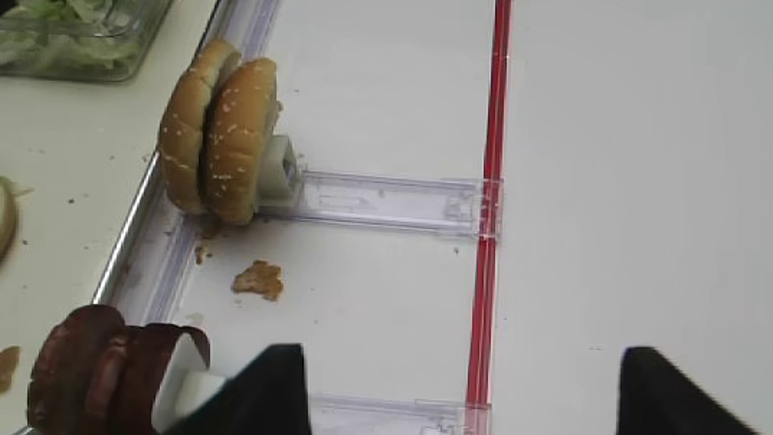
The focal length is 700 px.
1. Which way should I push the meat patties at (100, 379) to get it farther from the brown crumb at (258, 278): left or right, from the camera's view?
left
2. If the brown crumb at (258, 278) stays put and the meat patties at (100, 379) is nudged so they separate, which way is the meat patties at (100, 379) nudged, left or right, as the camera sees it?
left
